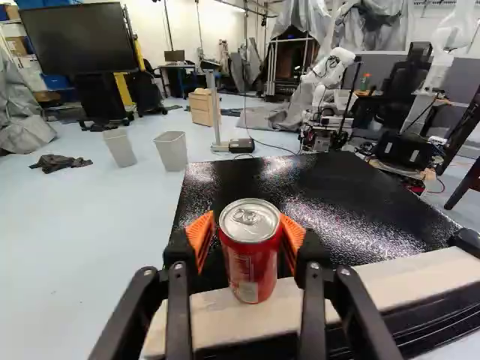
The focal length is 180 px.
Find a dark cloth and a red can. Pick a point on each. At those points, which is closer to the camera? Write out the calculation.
Dark cloth: at (50, 163), depth: about 205.1 cm
Red can: at (249, 221), depth: about 16.0 cm
Compare the depths: 16.0 < 205.1
Closer: red can
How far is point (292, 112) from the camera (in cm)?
311.6
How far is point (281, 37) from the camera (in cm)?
408.9
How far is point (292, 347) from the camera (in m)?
0.174
